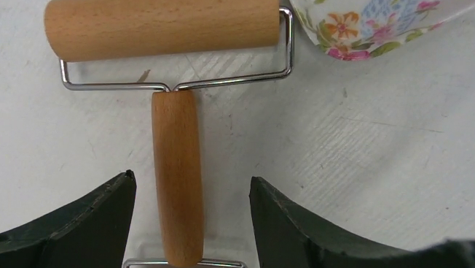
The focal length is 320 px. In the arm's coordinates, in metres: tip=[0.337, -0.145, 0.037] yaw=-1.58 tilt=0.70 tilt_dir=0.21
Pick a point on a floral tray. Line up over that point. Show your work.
Floral tray: at (367, 7)
Going straight down, the gripper lands at: (193, 177)
Offset right in the image ≈ 0.077 m
Offset up in the image ≈ 0.080 m
Image right, in the arm's axes = (cos(yaw), sin(yaw)) = (cos(-1.58), sin(-1.58)) = (-0.009, -1.000)
Image up, in the arm's axes = (-sin(yaw), cos(yaw)) = (1.000, -0.009)
Move = offset right × image right + offset up × image up = 0.077 × (-0.009, -1.000) + 0.080 × (1.000, -0.009) = (0.079, -0.078) m
Goal = tip + move = (0.337, -0.145) + (0.079, -0.078) = (0.416, -0.223) m
Distance to move = √(0.079² + (-0.078)²) = 0.111 m
Already lined up (within 0.02 m)? 0.111 ≥ 0.02, so no
